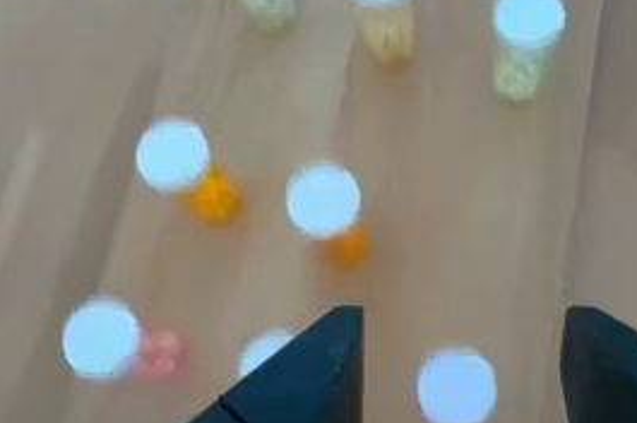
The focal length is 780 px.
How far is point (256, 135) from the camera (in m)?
0.36
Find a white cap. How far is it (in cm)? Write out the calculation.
Position in the image: (171, 147)
Edge pixels: (146, 182), (200, 127)
Size in pixels = sqrt((200 - 146)^2 + (182 - 127)^2) = 77 px
True size: about 2.9 cm
Depth = focal length * true size / size in pixels = 780 * 2.9 / 77 = 29.4 cm
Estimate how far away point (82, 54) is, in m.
0.43
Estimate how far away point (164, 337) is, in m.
0.33
